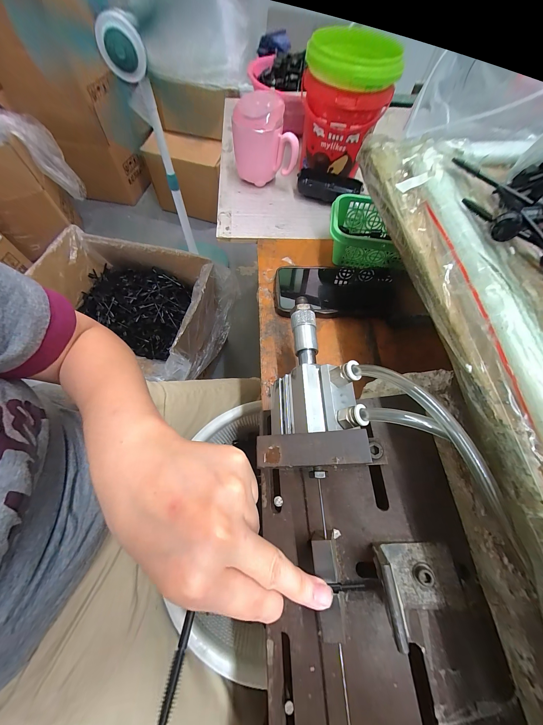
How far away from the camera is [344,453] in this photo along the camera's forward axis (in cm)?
14.4

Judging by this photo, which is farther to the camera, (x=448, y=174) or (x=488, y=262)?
(x=448, y=174)

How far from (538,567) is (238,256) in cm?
141.4

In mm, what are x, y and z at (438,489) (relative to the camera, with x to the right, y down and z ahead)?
(132, 100, 190)

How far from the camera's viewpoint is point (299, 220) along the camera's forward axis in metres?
0.398

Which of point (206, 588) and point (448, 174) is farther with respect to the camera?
point (448, 174)

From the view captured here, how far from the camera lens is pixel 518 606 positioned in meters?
0.159

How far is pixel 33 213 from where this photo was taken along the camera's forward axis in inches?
43.21

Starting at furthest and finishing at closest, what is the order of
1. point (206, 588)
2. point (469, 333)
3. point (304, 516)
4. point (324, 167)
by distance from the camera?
1. point (324, 167)
2. point (304, 516)
3. point (469, 333)
4. point (206, 588)

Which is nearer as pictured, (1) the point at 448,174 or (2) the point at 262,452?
(2) the point at 262,452

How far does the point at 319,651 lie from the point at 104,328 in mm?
337

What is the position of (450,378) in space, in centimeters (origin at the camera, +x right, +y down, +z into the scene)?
(16.4, 1.5, 22.0)

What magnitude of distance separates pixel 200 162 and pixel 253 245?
0.431 meters

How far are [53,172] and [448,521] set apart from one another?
173.2 centimetres

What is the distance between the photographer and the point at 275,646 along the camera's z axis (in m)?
0.170

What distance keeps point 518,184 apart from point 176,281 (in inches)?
32.20

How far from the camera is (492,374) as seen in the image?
134 mm

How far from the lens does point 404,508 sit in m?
0.181

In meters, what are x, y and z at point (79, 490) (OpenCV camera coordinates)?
(-0.224, 0.149, 0.280)

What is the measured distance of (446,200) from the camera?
0.619 feet

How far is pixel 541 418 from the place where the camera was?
0.381 feet

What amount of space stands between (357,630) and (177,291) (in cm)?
85.4

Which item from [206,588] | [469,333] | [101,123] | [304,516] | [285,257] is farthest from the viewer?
[101,123]
